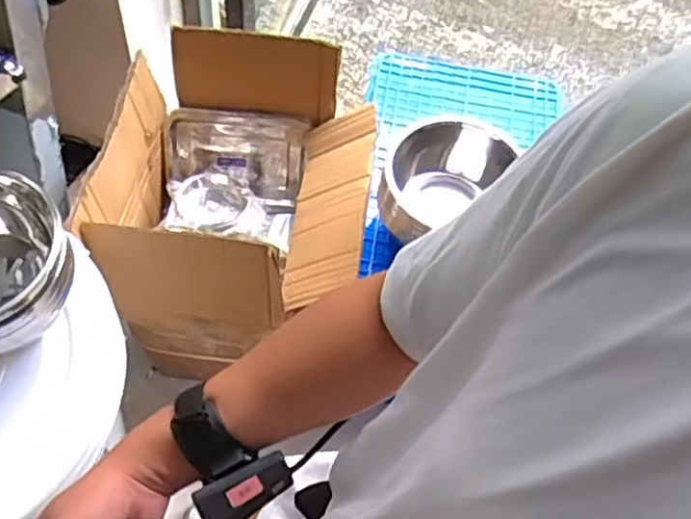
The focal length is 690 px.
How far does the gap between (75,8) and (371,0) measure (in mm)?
1292

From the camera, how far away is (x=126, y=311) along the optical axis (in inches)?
48.11

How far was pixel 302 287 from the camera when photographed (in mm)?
1205

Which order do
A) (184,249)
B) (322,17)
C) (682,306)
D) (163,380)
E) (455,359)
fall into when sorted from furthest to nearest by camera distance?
(322,17), (163,380), (184,249), (455,359), (682,306)

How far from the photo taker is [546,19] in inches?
97.08

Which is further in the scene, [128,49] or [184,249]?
[128,49]

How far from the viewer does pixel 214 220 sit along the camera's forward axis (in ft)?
4.604

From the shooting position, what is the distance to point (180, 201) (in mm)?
1375

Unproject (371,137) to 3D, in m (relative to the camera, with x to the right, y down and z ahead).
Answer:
(0.047, -0.228, 1.307)

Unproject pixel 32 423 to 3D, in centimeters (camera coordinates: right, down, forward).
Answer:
(-43.2, 22.5, 91.9)

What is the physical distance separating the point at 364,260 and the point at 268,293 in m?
0.176

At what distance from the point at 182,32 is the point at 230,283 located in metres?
0.522

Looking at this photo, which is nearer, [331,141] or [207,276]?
[207,276]

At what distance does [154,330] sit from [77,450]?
13.16 inches

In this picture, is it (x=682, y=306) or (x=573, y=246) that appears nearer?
(x=682, y=306)

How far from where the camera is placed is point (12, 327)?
86.7cm

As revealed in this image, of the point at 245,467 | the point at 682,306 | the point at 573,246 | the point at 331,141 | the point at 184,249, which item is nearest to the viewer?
the point at 682,306

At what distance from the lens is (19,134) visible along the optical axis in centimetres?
108.5

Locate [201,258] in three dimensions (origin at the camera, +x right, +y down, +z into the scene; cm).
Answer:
(-23.0, -0.1, 108.9)

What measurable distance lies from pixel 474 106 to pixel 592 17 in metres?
1.382

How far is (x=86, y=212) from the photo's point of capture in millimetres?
1110

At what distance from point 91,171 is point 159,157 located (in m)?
0.298

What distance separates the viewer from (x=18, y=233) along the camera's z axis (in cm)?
90.0
